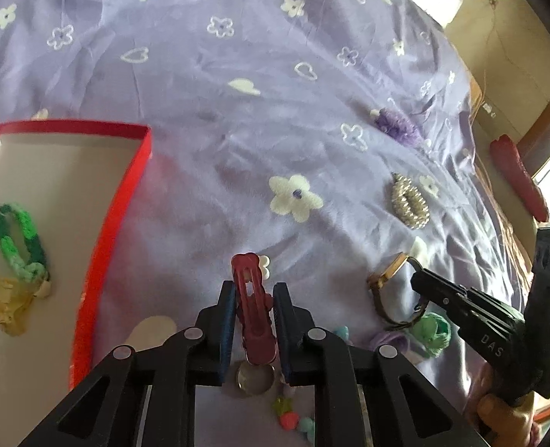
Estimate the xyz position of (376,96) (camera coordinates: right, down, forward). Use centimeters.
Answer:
(20.4, -24.8, 38.7)

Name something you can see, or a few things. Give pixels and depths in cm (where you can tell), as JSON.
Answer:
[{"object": "green crocheted bracelet", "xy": [19, 241]}, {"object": "watch", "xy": [391, 274], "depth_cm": 15.8}, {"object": "maroon hair clip", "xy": [254, 315], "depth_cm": 10.8}, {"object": "red box", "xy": [111, 223], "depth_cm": 11.0}, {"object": "ring", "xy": [255, 380]}]

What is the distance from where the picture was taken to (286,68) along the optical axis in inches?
11.54

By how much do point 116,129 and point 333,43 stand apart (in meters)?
0.399

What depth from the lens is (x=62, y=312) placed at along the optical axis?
3.45 inches

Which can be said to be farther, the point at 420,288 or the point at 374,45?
the point at 374,45

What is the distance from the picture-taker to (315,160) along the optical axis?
21.1 centimetres

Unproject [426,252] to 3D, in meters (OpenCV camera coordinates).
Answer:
(0.166, 0.030, 0.218)

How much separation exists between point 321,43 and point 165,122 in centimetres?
33.9

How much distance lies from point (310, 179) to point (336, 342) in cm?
14.6

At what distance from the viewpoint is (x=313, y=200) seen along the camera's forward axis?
18.5 cm

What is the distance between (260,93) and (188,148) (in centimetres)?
11.7

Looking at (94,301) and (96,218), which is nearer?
(94,301)

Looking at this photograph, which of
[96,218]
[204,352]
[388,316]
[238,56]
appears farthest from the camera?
[238,56]

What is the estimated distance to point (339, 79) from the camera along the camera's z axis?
340 millimetres

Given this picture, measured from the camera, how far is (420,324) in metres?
0.153

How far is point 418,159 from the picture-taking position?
1.084 feet

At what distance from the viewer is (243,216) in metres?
0.162
